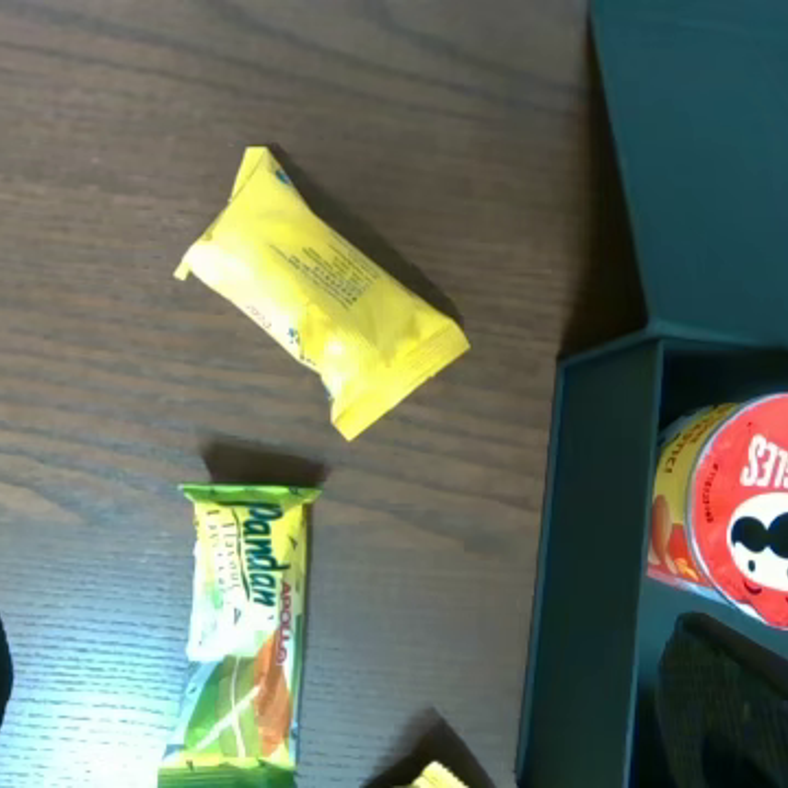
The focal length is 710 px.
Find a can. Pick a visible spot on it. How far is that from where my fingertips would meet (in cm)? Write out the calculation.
Where the fingertips would meet: at (322, 646), depth ≈ 9.5 cm
Can: at (778, 469), depth ≈ 21.2 cm
Forward = object depth - fingertip depth = 21.2 - 9.5 = 11.7 cm
Right of the fingertips ≈ 13.6 cm
Down from the fingertips ≈ -1.1 cm
Straight-line distance = √(forward² + right² + down²) = √(11.7² + 13.6² + (-1.1)²) = 18.0 cm
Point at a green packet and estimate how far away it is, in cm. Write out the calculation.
Position in the image: (233, 743)
Opposite edges: (191, 634), (300, 643)
Span in pixels = √((300 - 191)² + (643 - 634)²) = 109 px
Real span ≈ 4.5 cm
Distance from the camera = focal length · real span / span in pixels = 710 · 4.5 / 109 = 29.3 cm
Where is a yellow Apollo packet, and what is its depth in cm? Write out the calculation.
Position in the image: (355, 327)
Opposite edges: (223, 210), (411, 391)
Span in pixels = √((411 - 223)² + (391 - 210)²) = 261 px
Real span ≈ 10.3 cm
Distance from the camera = focal length · real span / span in pixels = 710 · 10.3 / 261 = 28.0 cm
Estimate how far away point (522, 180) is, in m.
0.318
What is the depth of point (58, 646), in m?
0.291
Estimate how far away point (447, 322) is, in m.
0.289
